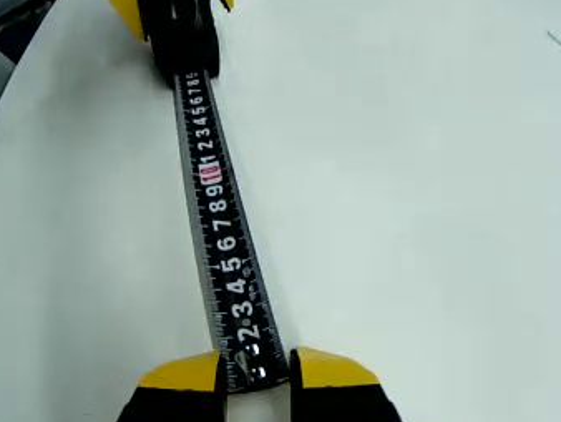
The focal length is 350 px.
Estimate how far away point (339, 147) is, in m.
0.19
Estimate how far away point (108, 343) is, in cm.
13.8
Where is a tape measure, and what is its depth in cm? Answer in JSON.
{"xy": [234, 291], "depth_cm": 13.6}
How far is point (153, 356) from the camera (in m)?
0.13
